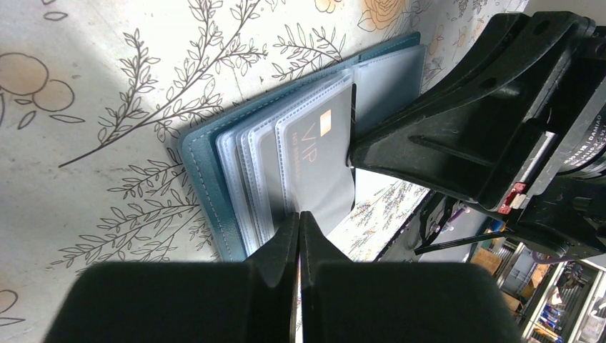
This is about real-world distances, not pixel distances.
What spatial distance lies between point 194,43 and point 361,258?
23.5 centimetres

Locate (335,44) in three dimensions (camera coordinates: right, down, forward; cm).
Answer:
(1.5, -6.1, 14.4)

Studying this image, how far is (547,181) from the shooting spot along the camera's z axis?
0.165 metres

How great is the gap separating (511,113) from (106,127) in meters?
0.182

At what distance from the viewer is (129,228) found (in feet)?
0.355

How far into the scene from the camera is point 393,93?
7.36 inches

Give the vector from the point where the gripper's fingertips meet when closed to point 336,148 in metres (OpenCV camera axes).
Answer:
(0.019, -0.033, 0.011)

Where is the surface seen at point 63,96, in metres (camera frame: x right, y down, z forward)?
(-0.063, -0.021, 0.080)

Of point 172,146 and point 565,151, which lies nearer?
point 172,146

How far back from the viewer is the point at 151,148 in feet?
0.336

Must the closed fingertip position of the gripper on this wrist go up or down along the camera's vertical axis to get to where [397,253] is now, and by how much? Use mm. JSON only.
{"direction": "down", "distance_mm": 69}

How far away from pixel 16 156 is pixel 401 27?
182mm

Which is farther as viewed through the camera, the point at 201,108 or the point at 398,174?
the point at 398,174

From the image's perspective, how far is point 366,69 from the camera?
6.21 inches

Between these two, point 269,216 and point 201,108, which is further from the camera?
point 269,216

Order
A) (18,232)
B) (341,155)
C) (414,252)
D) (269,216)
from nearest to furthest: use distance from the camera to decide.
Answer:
(18,232)
(269,216)
(341,155)
(414,252)

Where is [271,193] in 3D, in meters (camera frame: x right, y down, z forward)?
(-0.014, 0.008, 0.133)

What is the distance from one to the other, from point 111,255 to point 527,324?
401.9 cm

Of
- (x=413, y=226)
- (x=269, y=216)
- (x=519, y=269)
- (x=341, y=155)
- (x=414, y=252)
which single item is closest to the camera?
(x=269, y=216)

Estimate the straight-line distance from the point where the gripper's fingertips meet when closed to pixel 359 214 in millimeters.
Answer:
101

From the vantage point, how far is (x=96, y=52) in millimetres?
81

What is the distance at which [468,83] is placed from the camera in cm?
16.2

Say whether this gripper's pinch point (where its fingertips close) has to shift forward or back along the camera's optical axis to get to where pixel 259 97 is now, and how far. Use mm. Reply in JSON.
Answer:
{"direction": "back", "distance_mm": 25}

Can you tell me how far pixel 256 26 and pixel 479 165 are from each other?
14.2 centimetres

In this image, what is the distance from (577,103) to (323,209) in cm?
13.8

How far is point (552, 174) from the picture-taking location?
0.162m

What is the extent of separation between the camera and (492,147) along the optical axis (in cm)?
16.8
